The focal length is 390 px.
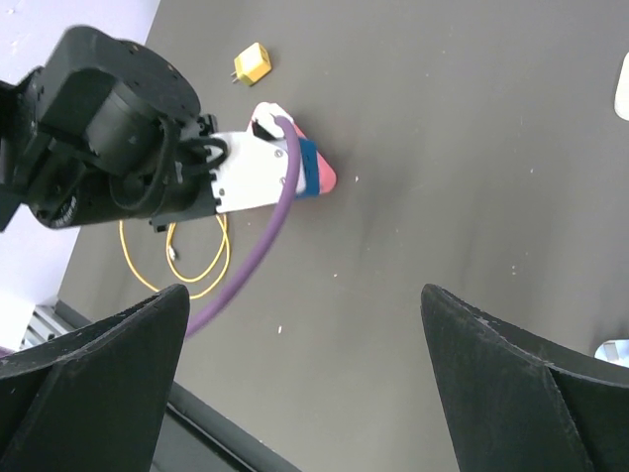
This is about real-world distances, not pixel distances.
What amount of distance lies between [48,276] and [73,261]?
104 millimetres

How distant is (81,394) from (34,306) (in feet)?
2.893

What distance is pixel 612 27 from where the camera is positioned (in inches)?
12.56

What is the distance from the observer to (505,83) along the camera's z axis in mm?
357

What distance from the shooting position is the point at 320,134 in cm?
46.8

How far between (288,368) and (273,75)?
388mm

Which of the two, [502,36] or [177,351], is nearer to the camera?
[177,351]

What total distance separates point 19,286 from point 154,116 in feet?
2.488

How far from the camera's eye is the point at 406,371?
0.344 m

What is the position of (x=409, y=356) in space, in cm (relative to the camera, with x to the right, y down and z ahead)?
(8.5, 10.8, 34.6)

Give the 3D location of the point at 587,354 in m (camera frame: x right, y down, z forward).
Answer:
(0.196, 0.085, 0.275)

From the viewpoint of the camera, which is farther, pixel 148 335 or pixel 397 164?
pixel 397 164

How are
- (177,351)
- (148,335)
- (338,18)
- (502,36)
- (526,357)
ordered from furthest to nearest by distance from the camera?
(338,18) > (502,36) > (177,351) > (148,335) > (526,357)

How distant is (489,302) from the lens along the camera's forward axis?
0.320 m

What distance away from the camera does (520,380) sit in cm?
7.9

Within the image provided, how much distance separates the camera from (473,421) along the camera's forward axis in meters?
0.101

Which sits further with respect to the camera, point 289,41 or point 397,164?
point 289,41

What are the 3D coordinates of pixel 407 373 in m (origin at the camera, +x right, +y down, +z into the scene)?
(0.083, 0.122, 0.343)

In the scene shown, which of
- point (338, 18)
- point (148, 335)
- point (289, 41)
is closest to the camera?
point (148, 335)

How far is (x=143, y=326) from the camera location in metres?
0.108

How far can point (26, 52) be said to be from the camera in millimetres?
693

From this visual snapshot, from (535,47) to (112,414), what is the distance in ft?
1.372

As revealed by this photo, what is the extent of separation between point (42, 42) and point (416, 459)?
2.915 ft
